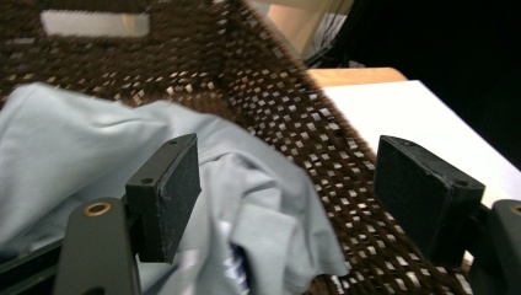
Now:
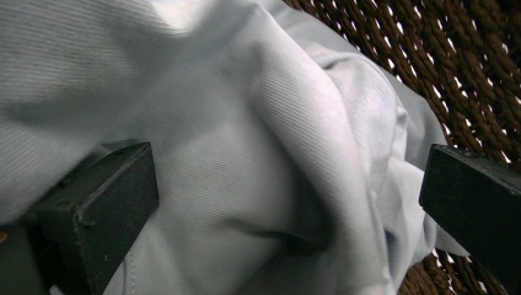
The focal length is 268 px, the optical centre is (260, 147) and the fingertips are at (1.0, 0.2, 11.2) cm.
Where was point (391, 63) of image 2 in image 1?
[283, 148]
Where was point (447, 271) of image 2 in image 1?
[336, 286]
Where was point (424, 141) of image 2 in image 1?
[299, 196]
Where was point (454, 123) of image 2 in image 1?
[320, 182]
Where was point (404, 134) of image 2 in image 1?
[278, 193]
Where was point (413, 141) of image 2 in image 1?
[288, 197]
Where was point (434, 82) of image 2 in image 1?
[306, 158]
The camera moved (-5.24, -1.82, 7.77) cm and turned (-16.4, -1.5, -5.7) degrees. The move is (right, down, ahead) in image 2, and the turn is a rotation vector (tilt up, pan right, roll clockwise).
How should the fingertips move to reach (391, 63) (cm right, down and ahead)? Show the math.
Match in image 1: (283, 148)
Lens distortion: small
Corrected for the turn = (283, 148) rotated by (16.4, 1.5, 5.7) degrees = (295, 72)
Disparity in x = 295 − 391 = -96 px
Pixels from centre = 295 − 260 = 35 px
Depth = (focal length × move right − pixels from centre × move ahead) / disparity = (268 × (-5.24) − 35 × 7.77) / (-96) = (-1404.32 − 271.95) / (-96) = -1676.27 / (-96) = 17.5 cm
Right of the camera = (x − centre x) × depth / focal length = (391 − 260) × 17.5 / 268 = 8.6 cm
Down from the camera = (y − centre y) × depth / focal length = (63 − 147) × 17.5 / 268 = -5.5 cm
From the fingertips = (right, down, depth) − fingertips = (8.6, -5.5, 17.5) − (1.0, 0.2, 11.2) = (7.6, -5.7, 6.3) cm
Would closing now pinch that exact spot? no
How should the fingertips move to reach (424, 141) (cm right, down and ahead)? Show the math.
Match in image 1: (299, 196)
Lens distortion: small
Corrected for the turn = (299, 196) rotated by (16.4, 1.5, 5.7) degrees = (304, 123)
Disparity in x = 304 − 424 = -120 px
Pixels from centre = 304 − 260 = 44 px
Depth = (focal length × move right − pixels from centre × move ahead) / disparity = (268 × (-5.24) − 44 × 7.77) / (-120) = (-1404.32 − 341.88) / (-120) = -1746.2 / (-120) = 14.6 cm
Right of the camera = (x − centre x) × depth / focal length = (424 − 260) × 14.6 / 268 = 8.9 cm
Down from the camera = (y − centre y) × depth / focal length = (141 − 147) × 14.6 / 268 = -0.3 cm
From the fingertips = (right, down, depth) − fingertips = (8.9, -0.3, 14.6) − (1.0, 0.2, 11.2) = (7.9, -0.5, 3.4) cm
Would closing now pinch that exact spot? no
